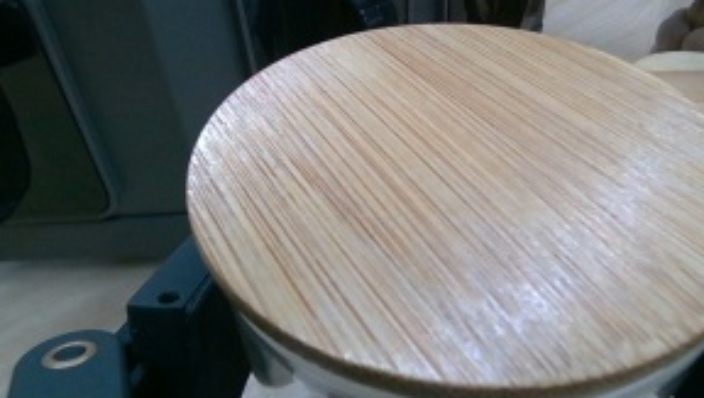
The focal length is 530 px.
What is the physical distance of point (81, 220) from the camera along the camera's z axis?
0.17m

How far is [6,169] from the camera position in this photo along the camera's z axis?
153 millimetres

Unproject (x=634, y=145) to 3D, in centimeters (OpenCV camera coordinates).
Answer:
(3.8, -0.7, 6.8)

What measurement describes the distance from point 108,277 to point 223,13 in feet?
0.34

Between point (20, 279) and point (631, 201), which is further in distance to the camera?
point (20, 279)

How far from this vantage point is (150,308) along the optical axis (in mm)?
69

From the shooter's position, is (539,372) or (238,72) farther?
(238,72)

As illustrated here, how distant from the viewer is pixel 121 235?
174mm

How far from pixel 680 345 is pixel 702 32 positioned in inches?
10.88

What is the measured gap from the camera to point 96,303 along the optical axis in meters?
0.18

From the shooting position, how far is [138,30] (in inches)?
5.29

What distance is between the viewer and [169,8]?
13.5 centimetres

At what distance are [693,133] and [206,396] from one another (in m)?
0.08

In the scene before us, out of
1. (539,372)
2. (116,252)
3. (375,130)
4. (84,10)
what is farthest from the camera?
(116,252)

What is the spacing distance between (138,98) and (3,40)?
0.03 m

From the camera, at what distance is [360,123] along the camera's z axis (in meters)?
0.07

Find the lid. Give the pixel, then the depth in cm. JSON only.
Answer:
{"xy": [477, 206], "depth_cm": 6.3}

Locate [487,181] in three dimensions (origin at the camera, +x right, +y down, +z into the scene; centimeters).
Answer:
(1.7, -0.2, 6.5)
